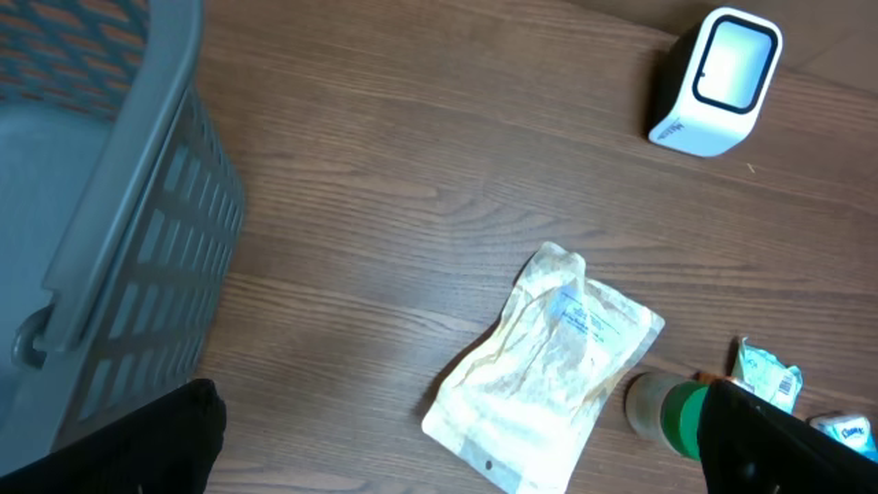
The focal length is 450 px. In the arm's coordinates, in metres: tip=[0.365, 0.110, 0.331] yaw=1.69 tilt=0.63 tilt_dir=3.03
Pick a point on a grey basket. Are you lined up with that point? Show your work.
Grey basket: pixel (124, 191)
Spot straight below the gripper: (379, 338)
Error right in the image ≈ -0.101 m
Error up in the image ≈ 0.062 m
Image right, in the arm's axes = (cos(yaw), sin(yaw)) = (cos(1.69), sin(1.69)) = (-0.119, 0.993)
Image up, in the arm's axes = (-sin(yaw), cos(yaw)) = (-0.993, -0.119)
Move = error right × image right + error up × image up = -0.101 × (-0.119, 0.993) + 0.062 × (-0.993, -0.119) = (-0.050, -0.108) m
Goal = tip + move = (0.365, 0.110) + (-0.050, -0.108) = (0.315, 0.002) m
Length of the move = √((-0.050)² + (-0.108)²) = 0.119 m
Lined up (within 0.02 m)? 0.119 ≥ 0.02, so no
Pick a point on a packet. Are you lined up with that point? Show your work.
Packet: pixel (523, 395)
Spot straight below the gripper: (379, 338)
Error right in the image ≈ 0.133 m
Error up in the image ≈ -0.050 m
Image right, in the arm's axes = (cos(yaw), sin(yaw)) = (cos(1.69), sin(1.69)) = (-0.119, 0.993)
Image up, in the arm's axes = (-sin(yaw), cos(yaw)) = (-0.993, -0.119)
Move = error right × image right + error up × image up = 0.133 × (-0.119, 0.993) + (-0.050) × (-0.993, -0.119) = (0.034, 0.138) m
Goal = tip + move = (0.365, 0.110) + (0.034, 0.138) = (0.399, 0.248) m
Length of the move = √(0.034² + 0.138²) = 0.142 m
Lined up (within 0.02 m)? 0.142 ≥ 0.02, so no
